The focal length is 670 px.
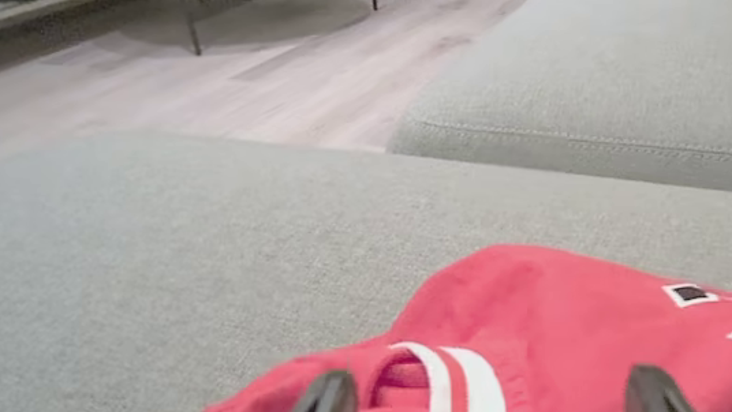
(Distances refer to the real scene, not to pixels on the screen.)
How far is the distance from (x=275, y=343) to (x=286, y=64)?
1.84 m

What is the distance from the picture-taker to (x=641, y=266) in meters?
0.29

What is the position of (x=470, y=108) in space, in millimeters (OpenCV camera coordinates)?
(96, -87, 621)

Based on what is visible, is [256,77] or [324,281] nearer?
[324,281]

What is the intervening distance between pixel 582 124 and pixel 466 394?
472 millimetres

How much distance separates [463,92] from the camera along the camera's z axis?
64.4 centimetres

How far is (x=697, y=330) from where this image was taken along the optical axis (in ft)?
0.47

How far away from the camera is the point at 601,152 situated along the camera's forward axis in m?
0.55

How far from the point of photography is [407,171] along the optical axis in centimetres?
43.6

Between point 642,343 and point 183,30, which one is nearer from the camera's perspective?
point 642,343

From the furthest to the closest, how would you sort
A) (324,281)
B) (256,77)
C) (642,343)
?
(256,77) > (324,281) > (642,343)

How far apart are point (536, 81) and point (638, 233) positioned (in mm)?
329

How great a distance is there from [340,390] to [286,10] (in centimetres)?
268.9

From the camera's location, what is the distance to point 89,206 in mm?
440

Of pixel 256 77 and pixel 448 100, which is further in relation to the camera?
pixel 256 77

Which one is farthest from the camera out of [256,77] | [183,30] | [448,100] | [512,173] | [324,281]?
[183,30]

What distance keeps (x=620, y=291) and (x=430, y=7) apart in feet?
7.96

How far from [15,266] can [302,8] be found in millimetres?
2388

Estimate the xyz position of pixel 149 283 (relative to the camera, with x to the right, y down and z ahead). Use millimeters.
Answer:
(-101, 38, 342)

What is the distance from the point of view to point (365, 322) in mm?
286

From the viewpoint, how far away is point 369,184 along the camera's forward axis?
1.376ft

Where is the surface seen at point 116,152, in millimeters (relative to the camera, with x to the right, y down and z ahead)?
(-176, -37, 534)

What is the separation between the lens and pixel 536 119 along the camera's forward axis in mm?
586
